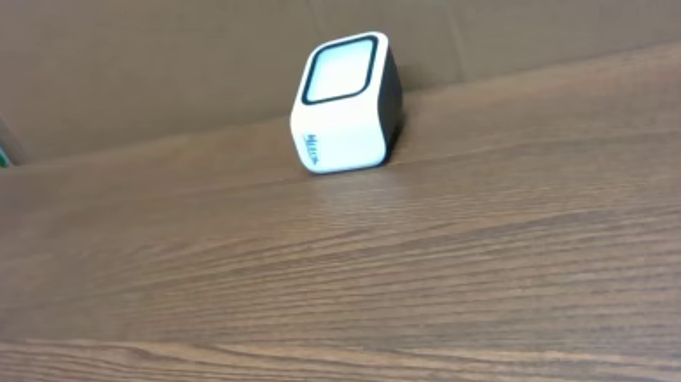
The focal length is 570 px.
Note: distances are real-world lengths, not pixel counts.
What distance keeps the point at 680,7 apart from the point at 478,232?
0.320m

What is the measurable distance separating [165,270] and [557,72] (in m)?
0.424

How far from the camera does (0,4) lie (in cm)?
82.8

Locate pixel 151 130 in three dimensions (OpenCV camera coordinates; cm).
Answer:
(-28.1, -9.0, 86.5)

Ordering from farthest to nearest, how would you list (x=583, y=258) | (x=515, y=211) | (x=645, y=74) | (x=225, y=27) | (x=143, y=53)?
(x=143, y=53), (x=225, y=27), (x=645, y=74), (x=515, y=211), (x=583, y=258)

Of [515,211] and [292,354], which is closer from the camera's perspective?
[292,354]

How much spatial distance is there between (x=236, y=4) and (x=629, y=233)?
0.518 metres

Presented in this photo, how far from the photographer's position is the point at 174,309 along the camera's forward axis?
45.1 centimetres

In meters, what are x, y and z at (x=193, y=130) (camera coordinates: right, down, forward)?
(-0.211, -0.087, 0.837)

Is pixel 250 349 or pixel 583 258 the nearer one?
pixel 583 258

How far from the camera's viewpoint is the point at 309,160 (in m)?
0.555

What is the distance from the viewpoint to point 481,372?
11.75 inches

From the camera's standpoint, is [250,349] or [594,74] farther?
[594,74]

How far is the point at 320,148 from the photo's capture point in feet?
1.781

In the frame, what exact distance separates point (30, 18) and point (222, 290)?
59.9 cm

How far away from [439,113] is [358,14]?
5.94 inches

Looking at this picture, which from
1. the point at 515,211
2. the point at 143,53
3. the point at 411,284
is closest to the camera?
the point at 411,284

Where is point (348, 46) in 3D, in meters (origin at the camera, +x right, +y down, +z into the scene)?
(0.009, -0.144, 0.573)

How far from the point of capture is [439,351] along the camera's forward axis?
321 millimetres

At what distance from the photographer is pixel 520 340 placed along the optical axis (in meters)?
0.307

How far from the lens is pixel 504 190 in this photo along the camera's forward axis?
43.3 centimetres

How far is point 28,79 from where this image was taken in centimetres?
89.7

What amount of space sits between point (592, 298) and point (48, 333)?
43.3 centimetres
